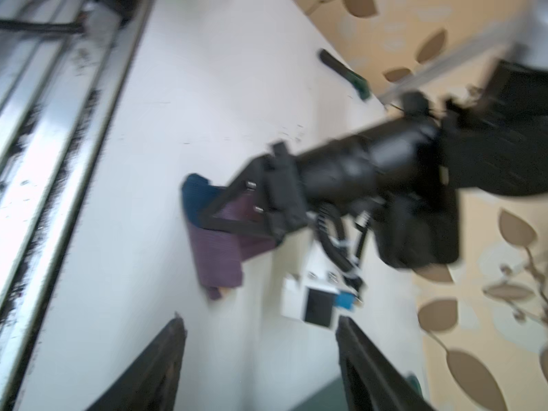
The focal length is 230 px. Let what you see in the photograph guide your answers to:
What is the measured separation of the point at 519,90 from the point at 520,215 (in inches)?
22.97

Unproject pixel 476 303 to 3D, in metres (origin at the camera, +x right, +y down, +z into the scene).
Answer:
(0.456, 0.207, 0.553)

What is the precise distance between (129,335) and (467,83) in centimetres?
92.8

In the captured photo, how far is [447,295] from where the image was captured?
59.5 cm

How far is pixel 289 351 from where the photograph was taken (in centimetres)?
29.7

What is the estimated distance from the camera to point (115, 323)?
18.1 cm

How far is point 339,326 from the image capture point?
0.10m

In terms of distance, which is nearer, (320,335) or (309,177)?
(309,177)

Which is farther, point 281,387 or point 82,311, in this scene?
point 281,387

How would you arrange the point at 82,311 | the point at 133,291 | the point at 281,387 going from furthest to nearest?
1. the point at 281,387
2. the point at 133,291
3. the point at 82,311

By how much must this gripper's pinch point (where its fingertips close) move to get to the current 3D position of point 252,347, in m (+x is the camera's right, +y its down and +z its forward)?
(-0.018, 0.102, 0.167)

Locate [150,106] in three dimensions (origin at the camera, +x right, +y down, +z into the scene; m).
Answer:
(-0.133, -0.100, 0.238)

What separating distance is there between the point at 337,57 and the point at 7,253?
72.2 centimetres

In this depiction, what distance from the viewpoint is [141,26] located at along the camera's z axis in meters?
0.25

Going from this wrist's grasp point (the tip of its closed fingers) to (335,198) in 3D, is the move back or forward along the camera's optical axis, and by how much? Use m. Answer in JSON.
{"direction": "forward", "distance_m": 0.095}

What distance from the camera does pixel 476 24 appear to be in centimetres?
62.3

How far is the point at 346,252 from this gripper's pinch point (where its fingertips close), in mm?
117

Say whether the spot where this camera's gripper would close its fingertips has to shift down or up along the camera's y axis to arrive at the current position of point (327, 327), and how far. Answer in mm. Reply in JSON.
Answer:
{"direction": "down", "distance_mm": 47}

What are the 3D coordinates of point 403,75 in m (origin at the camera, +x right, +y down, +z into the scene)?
(0.419, -0.397, 0.764)

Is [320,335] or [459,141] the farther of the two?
[320,335]

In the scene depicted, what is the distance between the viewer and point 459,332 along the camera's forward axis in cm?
56.2

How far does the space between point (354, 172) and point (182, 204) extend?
16.8cm

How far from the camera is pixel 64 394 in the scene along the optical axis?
15.4cm

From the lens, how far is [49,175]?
0.17 metres

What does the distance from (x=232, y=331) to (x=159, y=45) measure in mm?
318

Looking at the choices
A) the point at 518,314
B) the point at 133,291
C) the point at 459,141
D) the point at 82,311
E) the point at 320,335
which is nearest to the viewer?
the point at 459,141

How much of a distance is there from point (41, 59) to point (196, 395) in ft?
1.00
